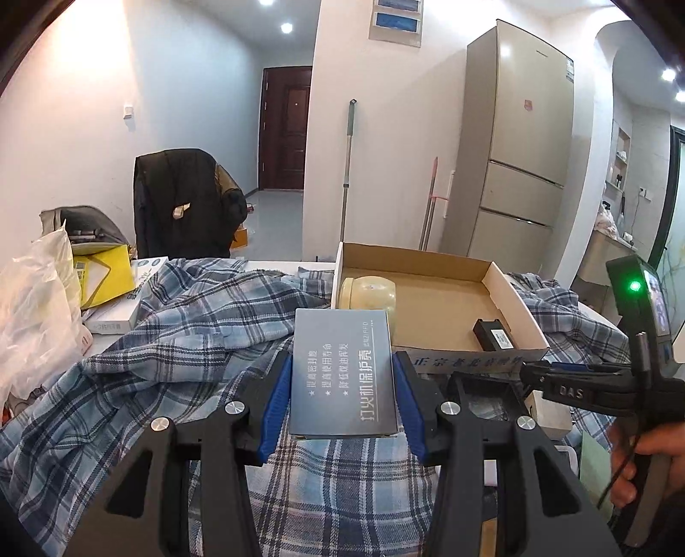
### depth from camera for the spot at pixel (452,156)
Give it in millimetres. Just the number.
1389

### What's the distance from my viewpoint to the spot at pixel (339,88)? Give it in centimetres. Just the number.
122.5

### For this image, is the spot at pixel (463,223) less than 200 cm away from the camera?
yes

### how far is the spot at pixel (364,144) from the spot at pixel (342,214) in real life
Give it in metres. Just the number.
0.472

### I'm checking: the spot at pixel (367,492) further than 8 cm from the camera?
yes

